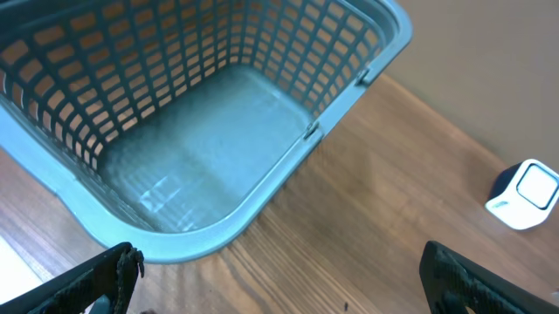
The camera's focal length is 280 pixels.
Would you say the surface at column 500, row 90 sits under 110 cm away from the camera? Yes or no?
Yes
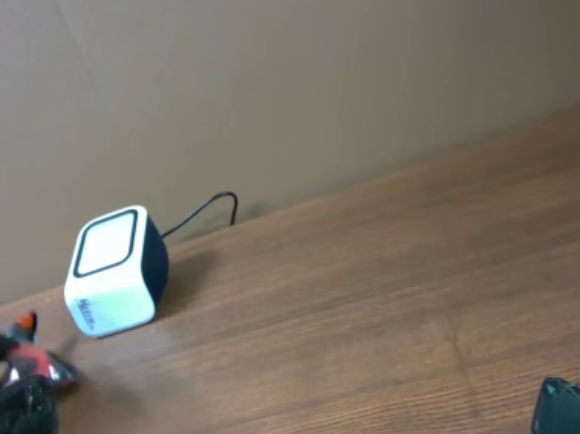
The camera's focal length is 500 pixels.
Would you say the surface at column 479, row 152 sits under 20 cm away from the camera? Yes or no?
No
